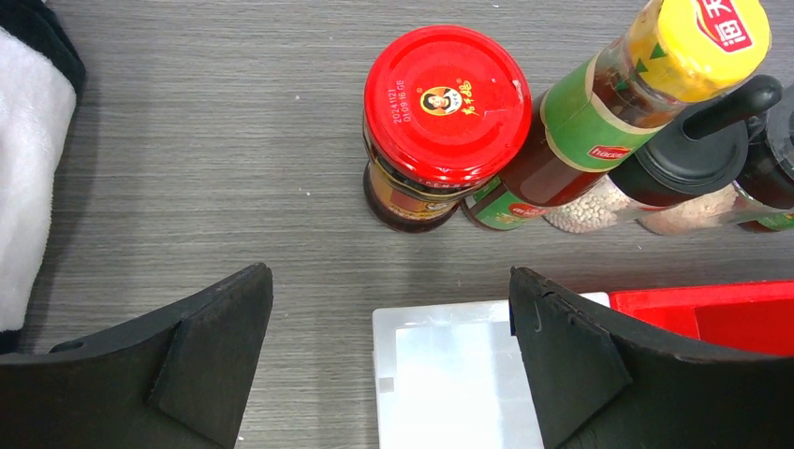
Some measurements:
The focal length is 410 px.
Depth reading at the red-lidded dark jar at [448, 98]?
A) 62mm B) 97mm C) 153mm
C
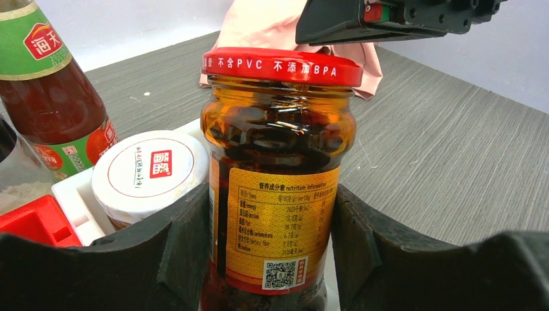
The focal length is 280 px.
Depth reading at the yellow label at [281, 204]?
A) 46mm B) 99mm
B
